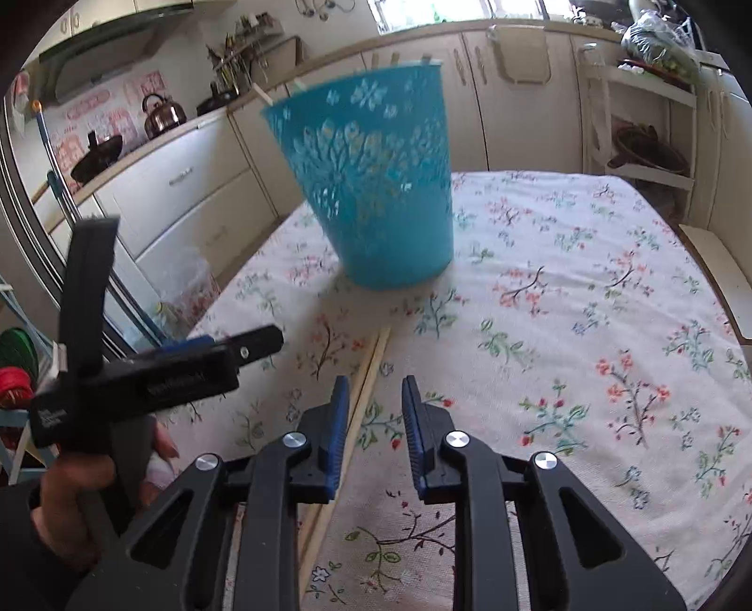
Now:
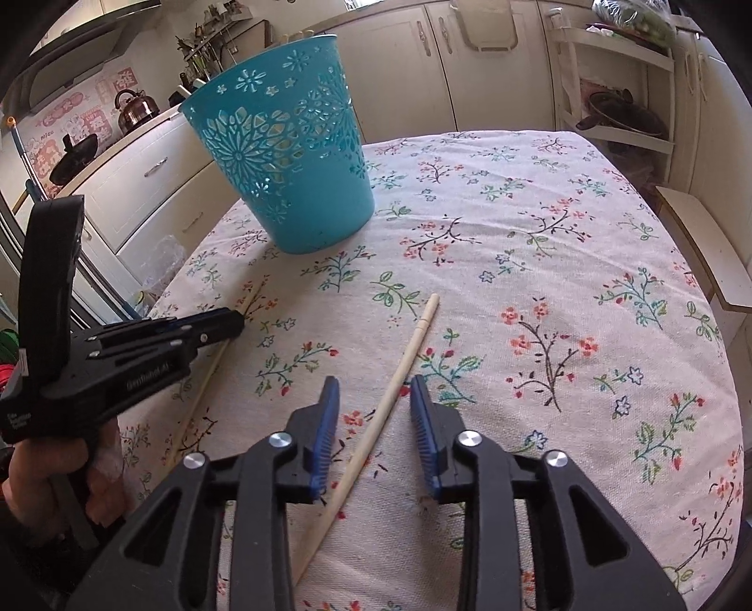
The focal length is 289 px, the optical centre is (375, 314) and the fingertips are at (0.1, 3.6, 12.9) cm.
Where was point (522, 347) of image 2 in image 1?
[616, 395]
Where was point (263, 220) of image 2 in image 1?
[343, 250]
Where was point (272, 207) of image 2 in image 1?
[363, 238]
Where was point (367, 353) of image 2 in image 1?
[483, 404]
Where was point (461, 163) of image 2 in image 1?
[528, 207]
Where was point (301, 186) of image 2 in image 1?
[398, 219]
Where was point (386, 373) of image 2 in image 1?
[505, 424]
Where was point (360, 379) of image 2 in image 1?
[482, 431]
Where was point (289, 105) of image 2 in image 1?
[405, 130]
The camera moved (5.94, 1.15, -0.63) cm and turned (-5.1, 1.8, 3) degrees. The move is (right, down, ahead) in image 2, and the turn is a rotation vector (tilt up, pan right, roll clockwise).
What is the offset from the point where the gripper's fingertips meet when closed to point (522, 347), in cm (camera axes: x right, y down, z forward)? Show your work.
Same point in image 1: (616, 395)
Lens distortion: too large to triangulate
Estimated depth: about 12.6 cm
Right of the camera: about 7.1 cm
Down from the camera: about 1.6 cm
Offset = (right, down, depth) - fingertips = (7.1, 1.6, 12.6) - (0.1, 3.6, 12.9) = (7.0, -2.0, -0.3) cm
If I closed now, would that point be between the fingertips? no
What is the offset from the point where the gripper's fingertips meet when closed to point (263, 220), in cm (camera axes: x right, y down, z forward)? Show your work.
Same point in image 1: (343, 250)
Lens distortion: too large to triangulate
Estimated depth: about 21.4 cm
Right of the camera: about -9.2 cm
Down from the camera: about -7.7 cm
Offset = (right, down, depth) - fingertips = (-9.2, -7.7, 21.4) - (0.1, 3.6, 12.9) = (-9.3, -11.3, 8.5) cm
If I closed now, would that point be between the fingertips? no
